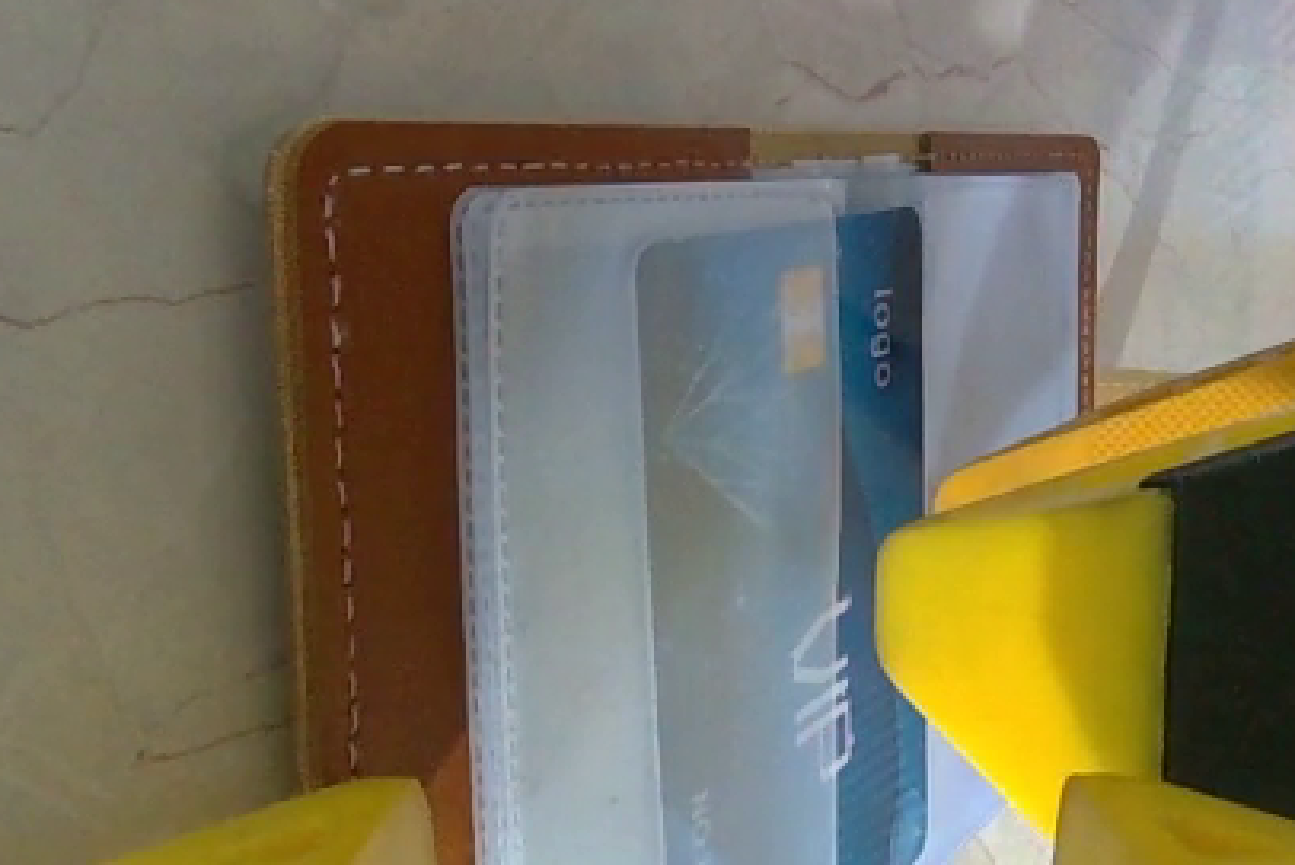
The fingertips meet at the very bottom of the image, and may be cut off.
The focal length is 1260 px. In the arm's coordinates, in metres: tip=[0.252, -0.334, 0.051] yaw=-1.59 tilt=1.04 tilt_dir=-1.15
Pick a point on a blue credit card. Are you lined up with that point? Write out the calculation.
Blue credit card: at (881, 789)
Going straight down, the gripper lands at: (523, 782)
Error right in the picture ≈ 0.061 m
Error up in the picture ≈ -0.022 m
Picture right, in the arm's axes = (cos(yaw), sin(yaw)) = (cos(-1.59), sin(-1.59)) = (-0.019, -1.000)
Picture up, in the arm's axes = (-sin(yaw), cos(yaw)) = (1.000, -0.019)
Move = error right × picture right + error up × picture up = 0.061 × (-0.019, -1.000) + (-0.022) × (1.000, -0.019) = (-0.023, -0.061) m
New position = tip + move = (0.252, -0.334) + (-0.023, -0.061) = (0.229, -0.395) m
Distance to move = √((-0.023)² + (-0.061)²) = 0.065 m
Lined up (within 0.02 m)? 0.065 ≥ 0.02, so no
